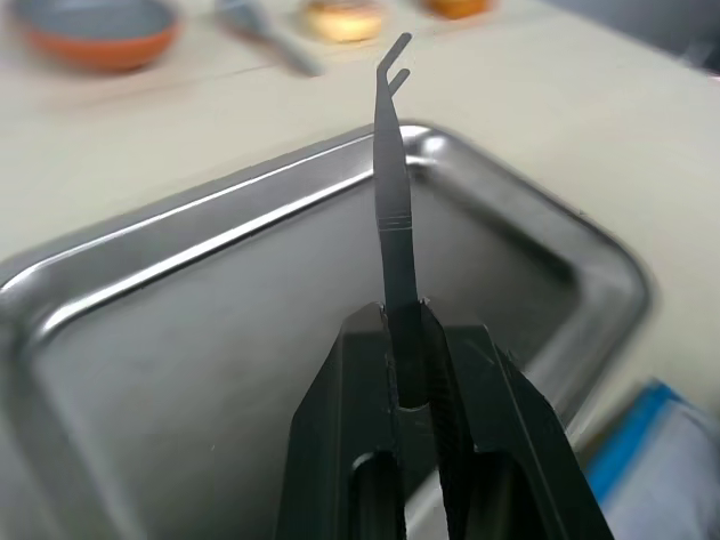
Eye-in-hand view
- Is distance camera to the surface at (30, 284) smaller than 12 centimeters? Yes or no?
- No
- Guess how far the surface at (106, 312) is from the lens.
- Somewhere near 21.5 centimeters.
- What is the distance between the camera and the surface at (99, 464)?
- About 16.6 centimeters.
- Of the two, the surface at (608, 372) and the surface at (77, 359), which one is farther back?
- The surface at (608, 372) is further.
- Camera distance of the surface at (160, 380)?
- It's about 20.0 centimeters away.
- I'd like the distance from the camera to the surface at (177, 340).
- It's 21.4 centimeters away.
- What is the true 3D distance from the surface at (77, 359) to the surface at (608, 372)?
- roughly 25.8 centimeters
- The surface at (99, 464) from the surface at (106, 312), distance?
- Approximately 7.5 centimeters.
